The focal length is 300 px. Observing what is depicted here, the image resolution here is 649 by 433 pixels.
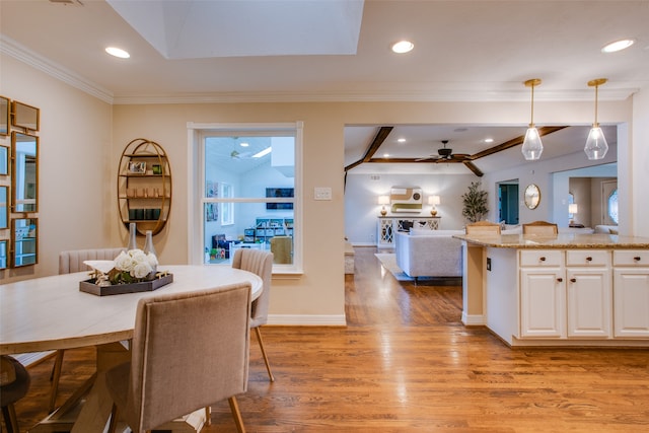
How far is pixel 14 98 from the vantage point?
219 cm

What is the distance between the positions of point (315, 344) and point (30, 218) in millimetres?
2420

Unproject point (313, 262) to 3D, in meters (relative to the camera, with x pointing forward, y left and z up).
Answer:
(3.11, 0.11, -0.47)

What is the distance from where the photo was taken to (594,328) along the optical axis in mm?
2492

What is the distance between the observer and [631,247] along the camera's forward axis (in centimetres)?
246

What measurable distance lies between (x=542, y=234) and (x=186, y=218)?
3.81 metres

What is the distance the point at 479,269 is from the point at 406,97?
187 centimetres

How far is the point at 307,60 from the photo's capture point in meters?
2.39

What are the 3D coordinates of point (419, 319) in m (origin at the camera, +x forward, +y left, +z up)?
(3.23, -1.01, -1.10)

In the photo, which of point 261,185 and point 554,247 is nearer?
point 554,247

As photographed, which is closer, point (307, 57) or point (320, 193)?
point (307, 57)

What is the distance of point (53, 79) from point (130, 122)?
2.29 ft

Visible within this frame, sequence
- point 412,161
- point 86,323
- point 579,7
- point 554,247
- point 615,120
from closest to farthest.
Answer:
point 86,323 < point 579,7 < point 554,247 < point 615,120 < point 412,161

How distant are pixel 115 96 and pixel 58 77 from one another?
592 millimetres

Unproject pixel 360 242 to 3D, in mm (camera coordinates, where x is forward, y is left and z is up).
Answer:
(9953, -1178, -863)

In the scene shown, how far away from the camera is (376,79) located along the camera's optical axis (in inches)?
109

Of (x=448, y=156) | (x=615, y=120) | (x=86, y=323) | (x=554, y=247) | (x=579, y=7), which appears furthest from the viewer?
(x=448, y=156)

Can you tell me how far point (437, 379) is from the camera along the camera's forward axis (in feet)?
6.87

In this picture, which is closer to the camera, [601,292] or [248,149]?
[601,292]

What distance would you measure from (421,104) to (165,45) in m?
2.30

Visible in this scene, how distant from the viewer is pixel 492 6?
1797 millimetres

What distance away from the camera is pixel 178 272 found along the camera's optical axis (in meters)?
2.02

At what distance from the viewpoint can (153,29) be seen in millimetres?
2139
